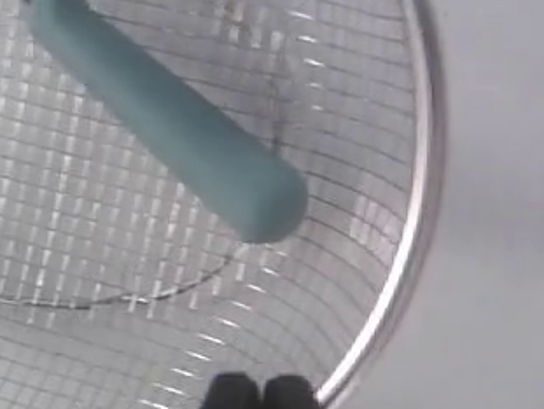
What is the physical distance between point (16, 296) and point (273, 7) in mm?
125

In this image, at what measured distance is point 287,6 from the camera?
0.847 ft

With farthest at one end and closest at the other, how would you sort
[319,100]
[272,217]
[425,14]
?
[319,100]
[272,217]
[425,14]

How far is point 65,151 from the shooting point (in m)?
0.276

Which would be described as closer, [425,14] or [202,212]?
[425,14]

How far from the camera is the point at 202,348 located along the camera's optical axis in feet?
0.894

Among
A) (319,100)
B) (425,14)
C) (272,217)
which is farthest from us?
(319,100)

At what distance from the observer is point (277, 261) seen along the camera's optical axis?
0.870 ft

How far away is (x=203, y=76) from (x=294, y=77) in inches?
1.10

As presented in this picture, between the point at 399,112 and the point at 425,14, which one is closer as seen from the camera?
the point at 425,14

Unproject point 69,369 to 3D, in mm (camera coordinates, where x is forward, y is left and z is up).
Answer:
(282, 67, -55)

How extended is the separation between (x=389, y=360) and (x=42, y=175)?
125 millimetres

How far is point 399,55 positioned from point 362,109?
0.73 inches

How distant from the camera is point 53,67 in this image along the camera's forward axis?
0.901ft

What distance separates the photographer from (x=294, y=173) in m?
0.234

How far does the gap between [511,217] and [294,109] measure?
0.071 metres

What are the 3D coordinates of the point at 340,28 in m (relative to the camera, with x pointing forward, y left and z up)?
(0.256, -0.020, 0.051)

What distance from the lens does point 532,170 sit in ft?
0.815

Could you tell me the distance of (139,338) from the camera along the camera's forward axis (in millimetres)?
276

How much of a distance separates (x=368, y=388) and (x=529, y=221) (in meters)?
0.069

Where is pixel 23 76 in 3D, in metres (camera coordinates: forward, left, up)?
(0.277, 0.080, 0.041)

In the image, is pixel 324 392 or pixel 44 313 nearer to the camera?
pixel 324 392

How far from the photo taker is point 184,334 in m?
0.273
